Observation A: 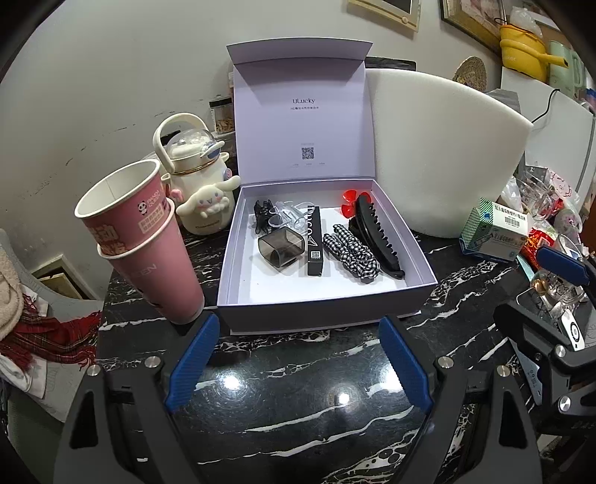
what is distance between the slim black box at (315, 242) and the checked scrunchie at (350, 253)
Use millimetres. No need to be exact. 48
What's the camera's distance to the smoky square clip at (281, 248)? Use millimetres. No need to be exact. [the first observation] 278
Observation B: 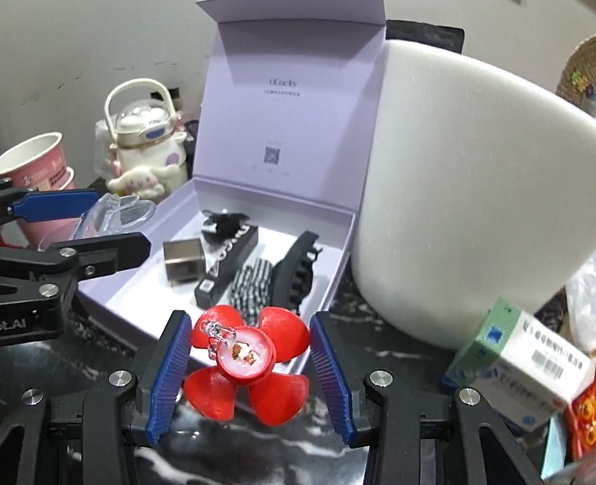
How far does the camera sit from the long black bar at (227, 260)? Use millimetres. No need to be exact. 319
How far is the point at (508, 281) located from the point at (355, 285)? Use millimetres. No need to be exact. 175
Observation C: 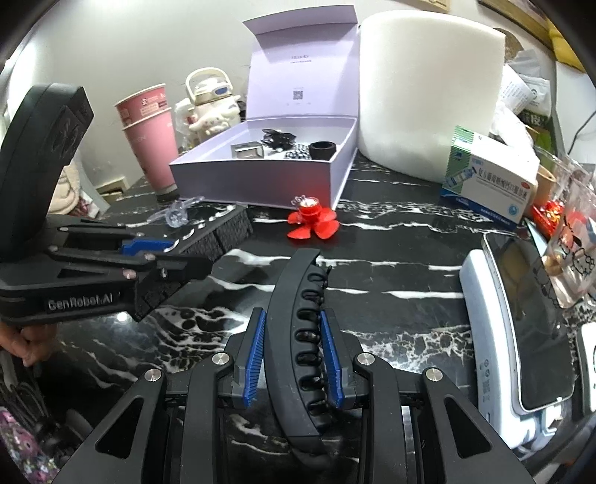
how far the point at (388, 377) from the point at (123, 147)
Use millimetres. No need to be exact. 1081
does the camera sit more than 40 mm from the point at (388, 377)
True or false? True
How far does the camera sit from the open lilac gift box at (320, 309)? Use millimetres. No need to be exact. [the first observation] 211
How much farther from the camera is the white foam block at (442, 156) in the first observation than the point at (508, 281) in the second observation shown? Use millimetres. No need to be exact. 50
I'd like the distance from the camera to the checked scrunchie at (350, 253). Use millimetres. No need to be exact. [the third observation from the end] 283
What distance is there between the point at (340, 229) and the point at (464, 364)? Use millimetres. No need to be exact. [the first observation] 242
